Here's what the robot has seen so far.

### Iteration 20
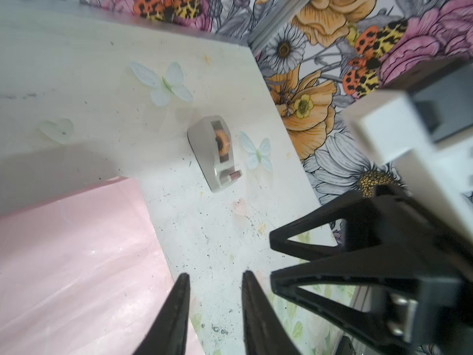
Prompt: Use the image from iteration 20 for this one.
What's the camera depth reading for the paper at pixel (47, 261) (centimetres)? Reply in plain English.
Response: Around 13.5cm.


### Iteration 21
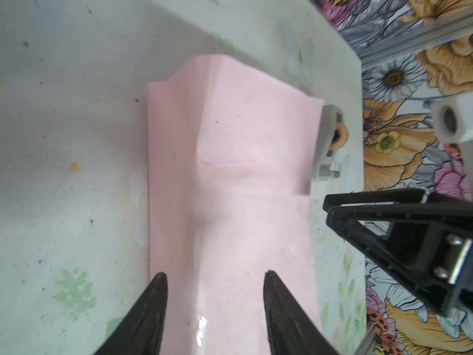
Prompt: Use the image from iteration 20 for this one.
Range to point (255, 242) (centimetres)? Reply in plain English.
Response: The camera is 38.9cm from point (255, 242).

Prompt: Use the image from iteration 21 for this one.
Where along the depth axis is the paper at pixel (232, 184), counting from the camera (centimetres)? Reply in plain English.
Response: I'd say 13.1cm.


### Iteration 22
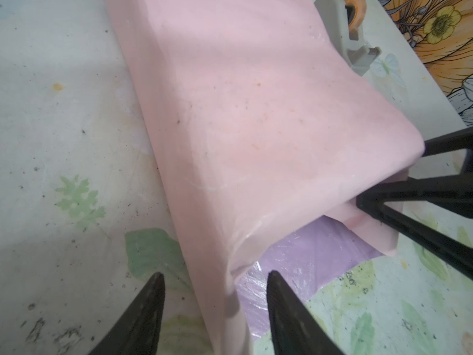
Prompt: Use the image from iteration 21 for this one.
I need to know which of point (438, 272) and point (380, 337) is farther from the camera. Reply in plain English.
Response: Point (380, 337) is further away.


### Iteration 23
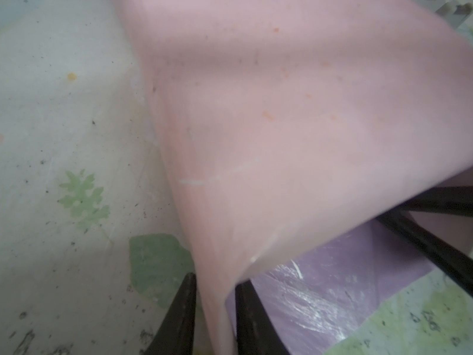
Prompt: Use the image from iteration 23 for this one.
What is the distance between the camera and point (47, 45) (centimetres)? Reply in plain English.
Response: Approximately 12.8cm.

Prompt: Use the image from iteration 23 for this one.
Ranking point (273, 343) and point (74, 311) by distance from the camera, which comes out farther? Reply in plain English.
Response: The more distant is point (74, 311).

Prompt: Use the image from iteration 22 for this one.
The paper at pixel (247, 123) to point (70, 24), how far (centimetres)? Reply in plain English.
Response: ~18.4cm

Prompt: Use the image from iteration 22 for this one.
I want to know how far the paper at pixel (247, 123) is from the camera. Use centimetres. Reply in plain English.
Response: That's 9.3cm.

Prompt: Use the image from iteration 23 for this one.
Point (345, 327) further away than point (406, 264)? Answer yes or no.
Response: No.

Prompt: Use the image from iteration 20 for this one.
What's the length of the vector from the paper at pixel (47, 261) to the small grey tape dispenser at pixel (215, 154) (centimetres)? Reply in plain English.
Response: About 23.8cm, straight-line.

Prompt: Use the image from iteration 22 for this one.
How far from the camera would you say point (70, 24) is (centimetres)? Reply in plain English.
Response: 15.1cm or so.

